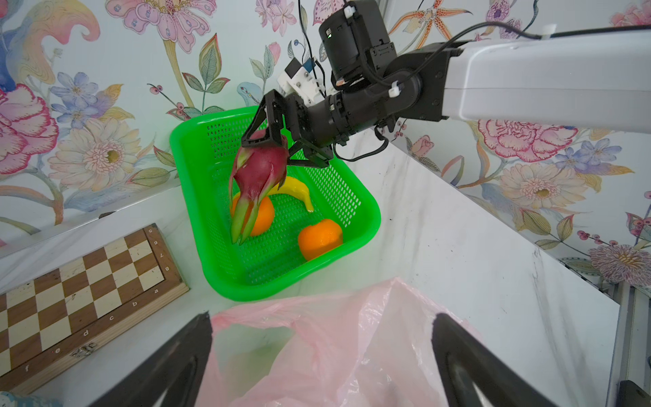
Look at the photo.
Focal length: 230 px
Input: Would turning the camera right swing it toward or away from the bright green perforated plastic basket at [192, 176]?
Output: Away from.
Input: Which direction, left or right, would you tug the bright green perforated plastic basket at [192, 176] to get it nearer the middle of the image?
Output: Right.
